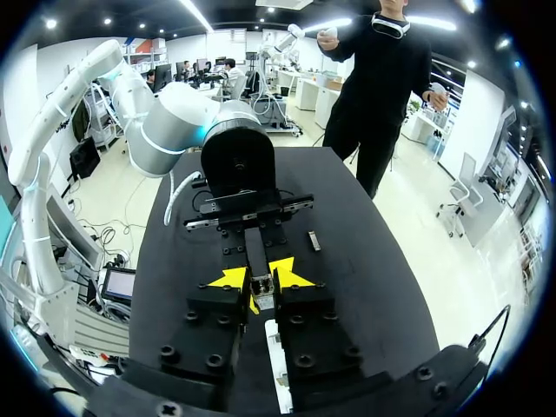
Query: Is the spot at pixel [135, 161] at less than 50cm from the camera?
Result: Yes
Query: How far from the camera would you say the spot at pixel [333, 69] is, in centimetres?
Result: Approximately 407.6cm
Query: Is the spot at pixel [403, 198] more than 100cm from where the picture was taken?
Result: Yes
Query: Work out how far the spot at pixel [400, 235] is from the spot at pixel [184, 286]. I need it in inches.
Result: Approximately 68.8in
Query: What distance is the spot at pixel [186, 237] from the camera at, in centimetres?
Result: Approximately 41.1cm
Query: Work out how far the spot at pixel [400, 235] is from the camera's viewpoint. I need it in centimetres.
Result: Approximately 136.7cm
